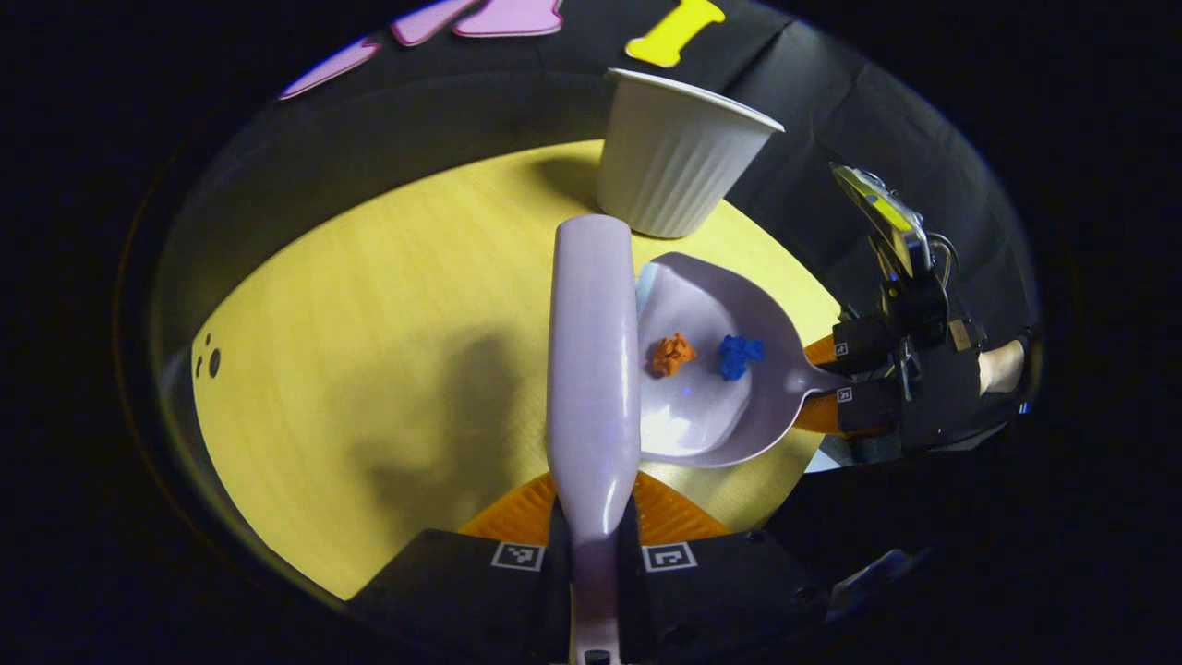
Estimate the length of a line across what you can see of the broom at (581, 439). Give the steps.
True span ≈ 3.5 cm
Edges: (546, 439), (638, 440)
Apparent span = √((638 - 546)² + (440 - 439)²) = 92 px
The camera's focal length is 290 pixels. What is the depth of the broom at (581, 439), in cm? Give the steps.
Depth = focal length · true span / apparent span = 290 · 3.5 / 92 = 11.0 cm
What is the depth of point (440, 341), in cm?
22.5
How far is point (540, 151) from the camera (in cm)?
38.6
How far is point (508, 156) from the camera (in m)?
0.368
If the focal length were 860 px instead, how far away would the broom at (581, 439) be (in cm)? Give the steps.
Depth = focal length · true span / apparent span = 860 · 3.5 / 92 = 32.7 cm
